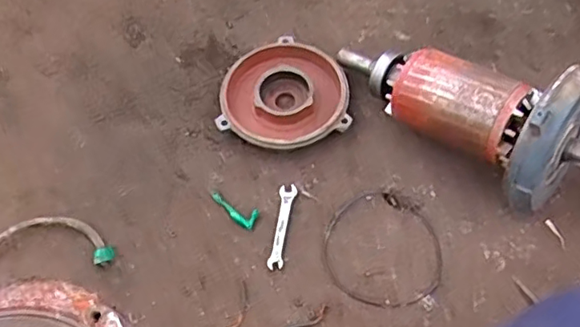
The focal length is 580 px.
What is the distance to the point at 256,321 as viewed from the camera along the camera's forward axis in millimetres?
699

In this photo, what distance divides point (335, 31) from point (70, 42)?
0.420 m

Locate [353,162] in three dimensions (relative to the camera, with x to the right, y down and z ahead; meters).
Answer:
(0.089, -0.002, 0.810)

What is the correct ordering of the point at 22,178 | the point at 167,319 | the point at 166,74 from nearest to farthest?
the point at 167,319, the point at 22,178, the point at 166,74

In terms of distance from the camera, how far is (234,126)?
2.625 ft

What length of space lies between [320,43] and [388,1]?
0.450ft

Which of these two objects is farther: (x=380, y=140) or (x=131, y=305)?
(x=380, y=140)

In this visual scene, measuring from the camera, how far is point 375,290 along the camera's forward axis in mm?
709

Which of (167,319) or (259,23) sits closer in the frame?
(167,319)

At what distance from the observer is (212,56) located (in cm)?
90.0

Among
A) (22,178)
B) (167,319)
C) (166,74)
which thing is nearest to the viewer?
(167,319)

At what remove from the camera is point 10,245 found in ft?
2.422

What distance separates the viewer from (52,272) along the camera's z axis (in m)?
0.712

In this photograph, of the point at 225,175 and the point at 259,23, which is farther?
the point at 259,23

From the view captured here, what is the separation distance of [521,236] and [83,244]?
557 millimetres

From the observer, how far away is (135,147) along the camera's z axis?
32.19 inches

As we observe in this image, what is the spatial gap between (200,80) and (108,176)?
202 millimetres

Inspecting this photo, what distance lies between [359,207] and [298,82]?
0.206 meters

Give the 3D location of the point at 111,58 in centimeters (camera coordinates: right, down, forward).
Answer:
(-27.6, -16.3, 89.5)

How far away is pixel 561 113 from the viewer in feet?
2.037

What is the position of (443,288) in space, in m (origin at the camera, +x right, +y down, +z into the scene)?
(0.188, 0.153, 0.707)

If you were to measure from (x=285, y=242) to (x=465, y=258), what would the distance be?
0.229 m

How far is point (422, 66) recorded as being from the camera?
74.6 centimetres
